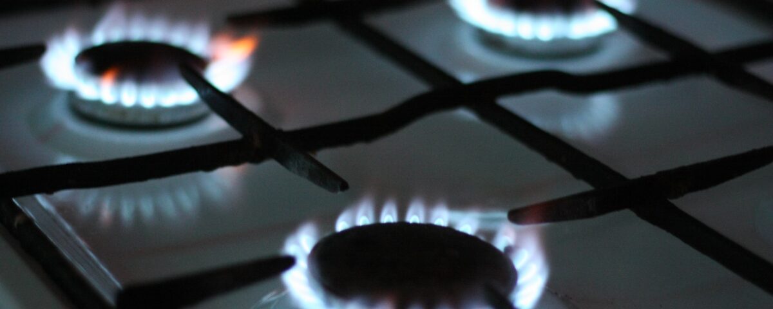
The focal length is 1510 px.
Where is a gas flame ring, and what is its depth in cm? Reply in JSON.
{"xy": [136, 90], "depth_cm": 69.3}
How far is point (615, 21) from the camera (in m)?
0.814
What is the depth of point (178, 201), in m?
0.655
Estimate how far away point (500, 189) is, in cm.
67.9
